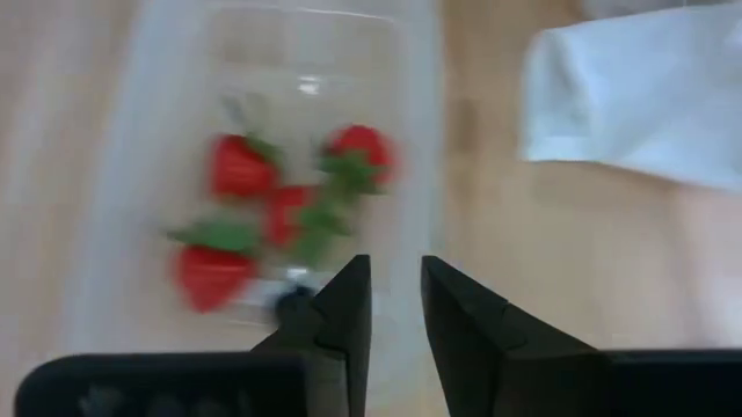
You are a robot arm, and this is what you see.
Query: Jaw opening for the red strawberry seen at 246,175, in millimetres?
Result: Approximately 27 millimetres.
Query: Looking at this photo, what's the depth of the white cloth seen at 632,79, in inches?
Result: The camera is 7.4 inches from the white cloth seen at 632,79.
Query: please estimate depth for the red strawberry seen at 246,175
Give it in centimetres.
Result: I'd say 16.0 centimetres.
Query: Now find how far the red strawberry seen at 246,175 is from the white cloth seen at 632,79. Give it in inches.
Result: 7.6 inches
